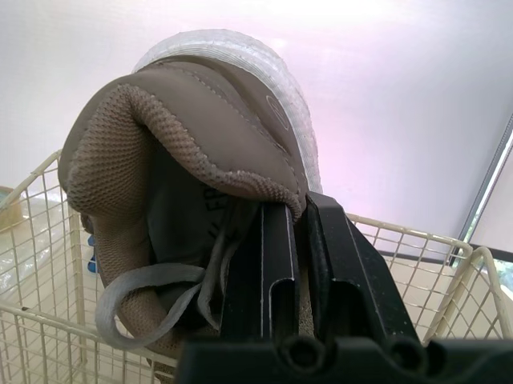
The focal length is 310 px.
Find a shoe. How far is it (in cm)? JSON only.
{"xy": [198, 136], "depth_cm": 6.6}
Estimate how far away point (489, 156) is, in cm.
73.9
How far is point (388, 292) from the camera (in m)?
0.061
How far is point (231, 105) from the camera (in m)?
0.084
